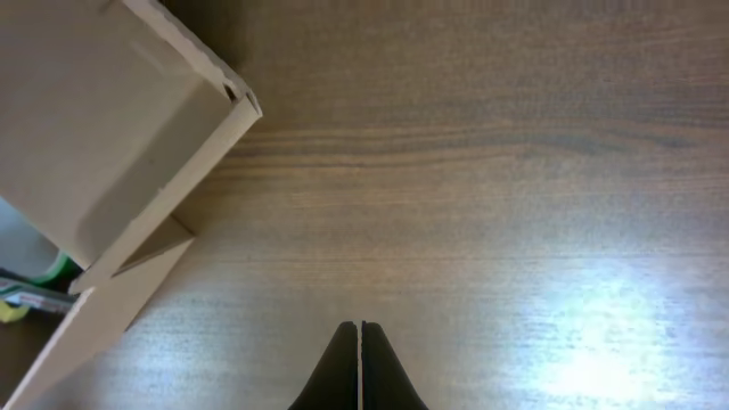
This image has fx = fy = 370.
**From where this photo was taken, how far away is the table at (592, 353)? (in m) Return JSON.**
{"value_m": 0.275}

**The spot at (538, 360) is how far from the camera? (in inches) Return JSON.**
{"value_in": 11.1}

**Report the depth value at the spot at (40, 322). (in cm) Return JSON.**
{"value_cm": 30.0}

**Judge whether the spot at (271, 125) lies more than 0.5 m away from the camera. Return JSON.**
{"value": false}

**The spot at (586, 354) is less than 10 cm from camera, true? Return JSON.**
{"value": false}

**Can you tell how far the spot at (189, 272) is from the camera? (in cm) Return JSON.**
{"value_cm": 31.6}

